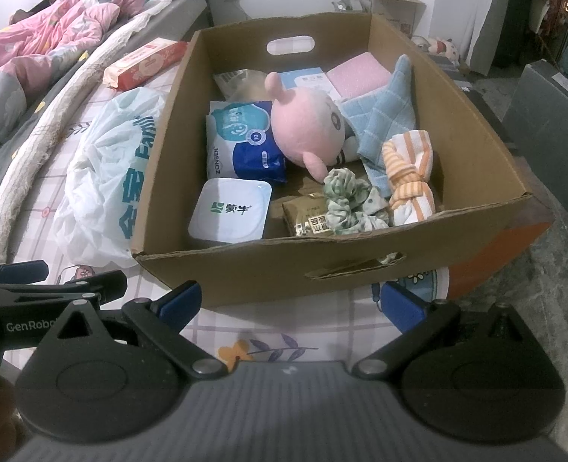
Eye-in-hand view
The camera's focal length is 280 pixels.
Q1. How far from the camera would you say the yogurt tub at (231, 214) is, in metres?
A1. Somewhere near 0.228 m.

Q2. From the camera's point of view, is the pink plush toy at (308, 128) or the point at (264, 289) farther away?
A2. The pink plush toy at (308, 128) is the more distant one.

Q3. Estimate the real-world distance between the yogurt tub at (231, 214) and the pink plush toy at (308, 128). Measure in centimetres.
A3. ~11.3 cm

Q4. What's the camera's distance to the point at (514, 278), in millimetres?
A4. The camera is 669 mm from the point at (514, 278).

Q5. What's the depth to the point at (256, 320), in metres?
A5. Roughly 0.248 m.

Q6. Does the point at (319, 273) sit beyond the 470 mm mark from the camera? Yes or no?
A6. No

